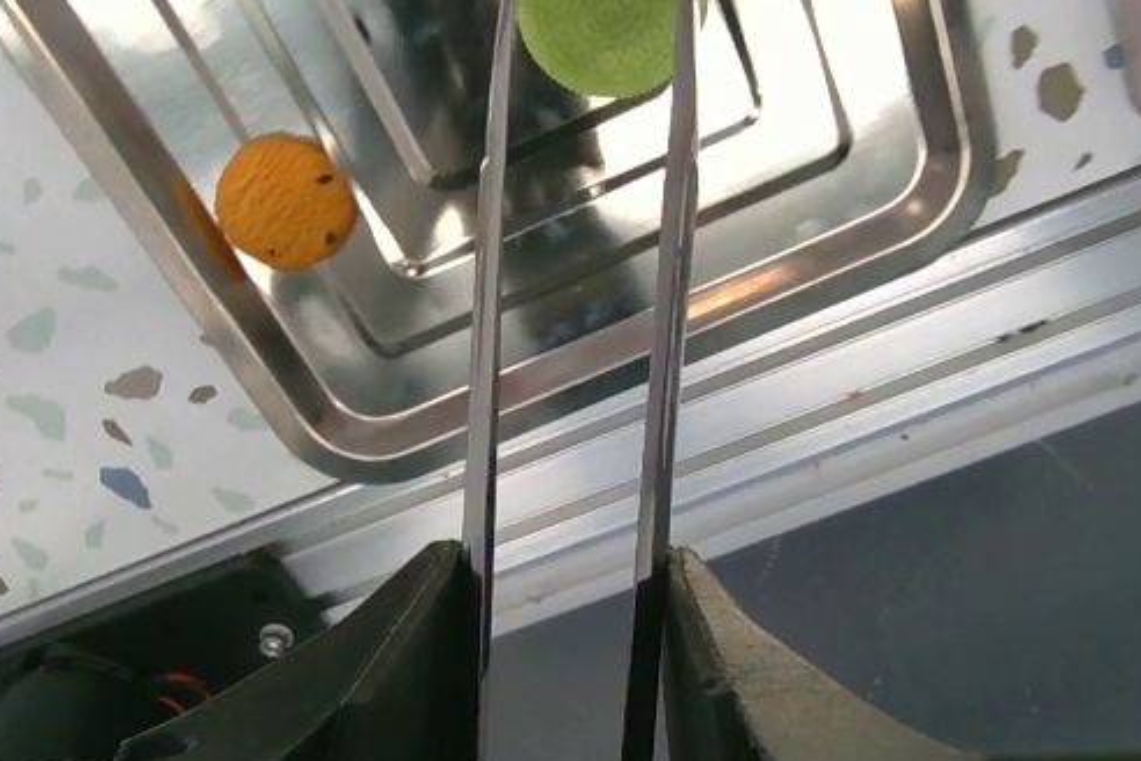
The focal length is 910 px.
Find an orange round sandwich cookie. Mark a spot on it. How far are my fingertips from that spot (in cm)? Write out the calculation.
Where the fingertips would meet: pixel (560, 561), depth ~ 14.8 cm
Orange round sandwich cookie: pixel (284, 200), depth ~ 27.8 cm
Ahead = object depth - fingertip depth = 27.8 - 14.8 = 13.0 cm
Right of the fingertips ~ -9.3 cm
Down from the fingertips ~ -8.9 cm
Total distance = sqrt(ahead**2 + right**2 + down**2) = sqrt(13.0**2 + (-9.3)**2 + (-8.9)**2) = 18.3 cm
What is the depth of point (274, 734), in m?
0.075
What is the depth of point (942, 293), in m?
0.319
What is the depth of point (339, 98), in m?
0.274
